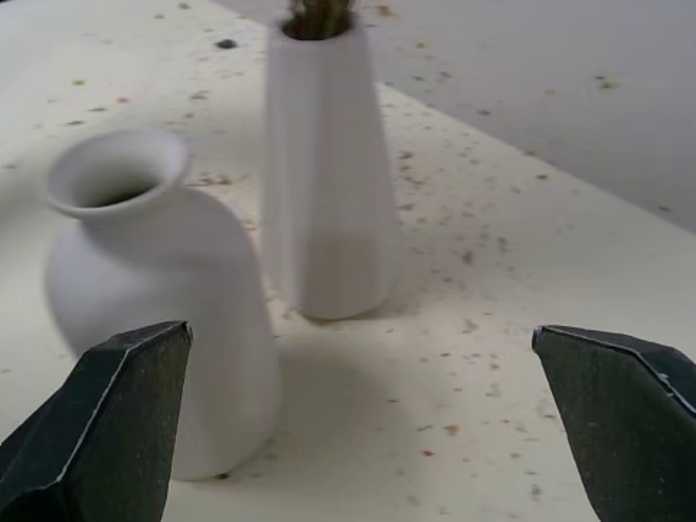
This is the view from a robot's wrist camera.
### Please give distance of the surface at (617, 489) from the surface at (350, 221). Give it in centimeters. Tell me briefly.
From the surface at (617, 489) to the surface at (350, 221) it is 19.6 centimeters.

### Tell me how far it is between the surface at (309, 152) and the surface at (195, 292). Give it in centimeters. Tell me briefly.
Between the surface at (309, 152) and the surface at (195, 292), the distance is 9.1 centimeters.

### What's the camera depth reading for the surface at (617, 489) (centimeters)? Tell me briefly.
In camera coordinates, the surface at (617, 489) has a depth of 8.0 centimeters.

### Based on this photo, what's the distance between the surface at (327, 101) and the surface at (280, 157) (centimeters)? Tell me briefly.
distance from the surface at (327, 101) to the surface at (280, 157) is roughly 3.7 centimeters

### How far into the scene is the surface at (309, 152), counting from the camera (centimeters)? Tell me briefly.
From the viewpoint of this photo, the surface at (309, 152) is 24.3 centimeters away.

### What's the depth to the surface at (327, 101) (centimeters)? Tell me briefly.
The surface at (327, 101) has a depth from the camera of 23.1 centimeters.

